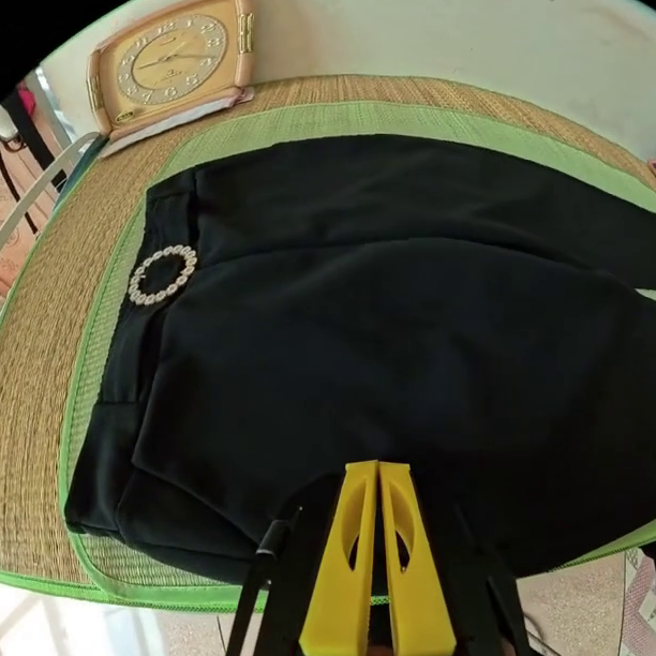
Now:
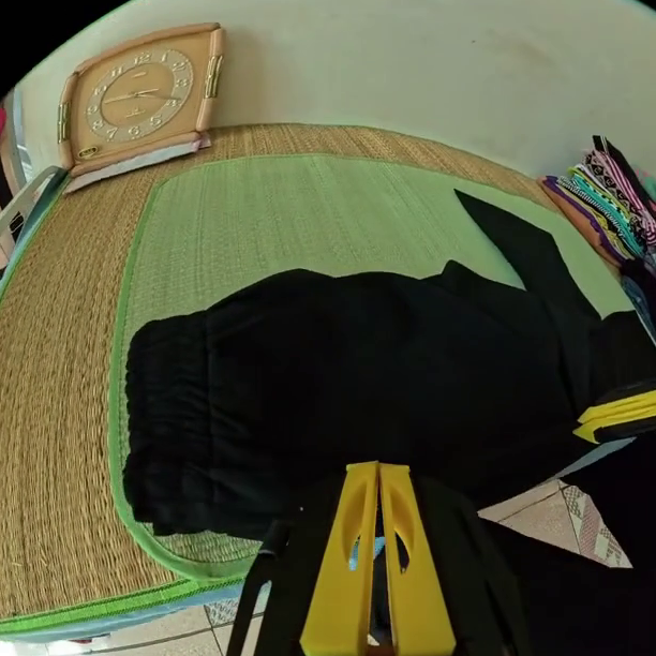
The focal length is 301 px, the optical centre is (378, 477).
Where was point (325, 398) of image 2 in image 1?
[242, 415]
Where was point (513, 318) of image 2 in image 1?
[592, 314]
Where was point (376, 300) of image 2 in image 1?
[363, 268]
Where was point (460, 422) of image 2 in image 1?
[453, 474]
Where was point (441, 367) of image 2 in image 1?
[445, 377]
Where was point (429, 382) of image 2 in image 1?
[416, 400]
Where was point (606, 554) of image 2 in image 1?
[648, 616]
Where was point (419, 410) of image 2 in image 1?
[386, 445]
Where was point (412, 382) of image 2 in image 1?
[386, 398]
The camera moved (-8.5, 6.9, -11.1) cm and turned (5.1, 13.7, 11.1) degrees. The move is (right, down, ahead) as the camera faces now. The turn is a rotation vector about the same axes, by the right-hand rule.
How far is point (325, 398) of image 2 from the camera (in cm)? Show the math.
Same point in image 1: (242, 415)
Lens distortion: too large to triangulate
Depth: about 26.9 cm
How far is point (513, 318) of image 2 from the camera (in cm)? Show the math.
Same point in image 1: (592, 314)
Lens distortion: too large to triangulate
Depth: about 37.6 cm
